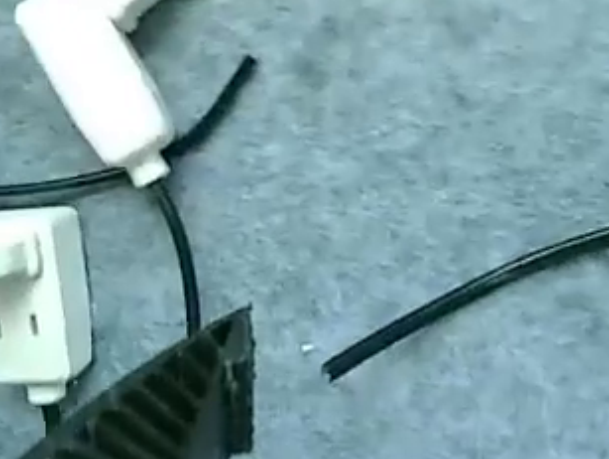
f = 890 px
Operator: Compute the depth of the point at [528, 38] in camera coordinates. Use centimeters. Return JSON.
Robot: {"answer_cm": 23.1}
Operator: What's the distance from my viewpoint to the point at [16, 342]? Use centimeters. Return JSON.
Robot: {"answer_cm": 25.3}
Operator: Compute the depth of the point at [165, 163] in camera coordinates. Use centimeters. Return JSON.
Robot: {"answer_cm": 24.0}
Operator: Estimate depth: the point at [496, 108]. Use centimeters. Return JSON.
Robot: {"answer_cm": 23.6}
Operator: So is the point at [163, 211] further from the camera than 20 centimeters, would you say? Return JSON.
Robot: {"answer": true}
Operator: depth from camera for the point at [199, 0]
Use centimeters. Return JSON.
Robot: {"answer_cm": 24.6}
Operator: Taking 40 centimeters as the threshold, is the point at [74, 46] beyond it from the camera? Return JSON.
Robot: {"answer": false}
